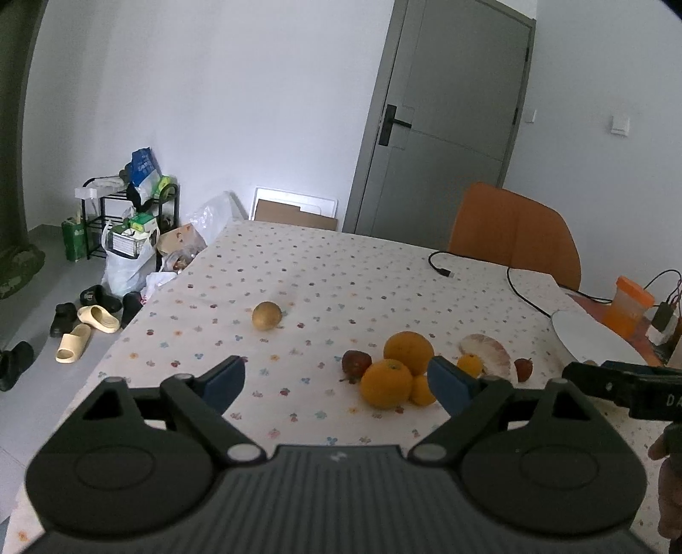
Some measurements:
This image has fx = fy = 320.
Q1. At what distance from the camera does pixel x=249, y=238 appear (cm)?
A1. I'd estimate 47.2cm.

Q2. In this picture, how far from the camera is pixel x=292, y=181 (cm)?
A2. It's 169.2cm away.

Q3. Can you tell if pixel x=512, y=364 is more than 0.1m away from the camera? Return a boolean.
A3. True

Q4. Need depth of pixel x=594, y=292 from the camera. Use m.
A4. I'd estimate 0.946m.

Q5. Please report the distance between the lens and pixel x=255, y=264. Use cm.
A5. It's about 40.1cm away.

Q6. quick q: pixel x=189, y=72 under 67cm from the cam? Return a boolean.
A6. False

